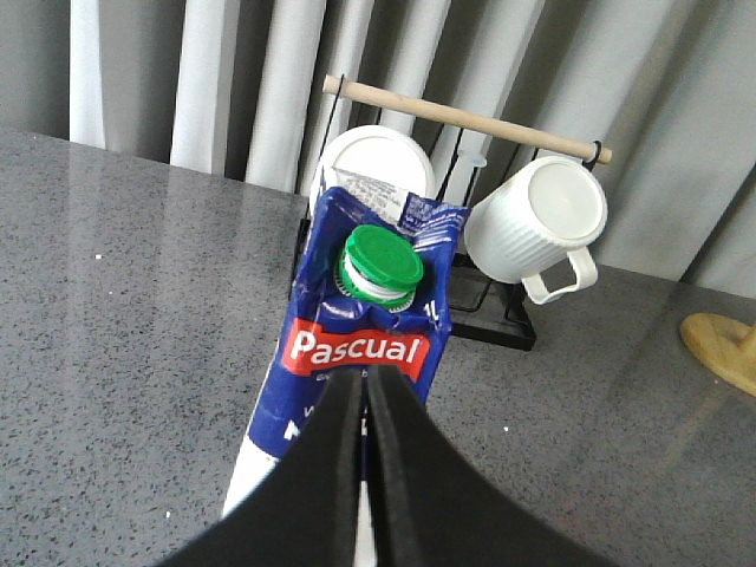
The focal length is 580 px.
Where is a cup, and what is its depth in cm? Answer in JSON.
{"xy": [539, 221], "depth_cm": 42.7}
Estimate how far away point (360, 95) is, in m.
0.461
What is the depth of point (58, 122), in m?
0.655
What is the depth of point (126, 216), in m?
0.535
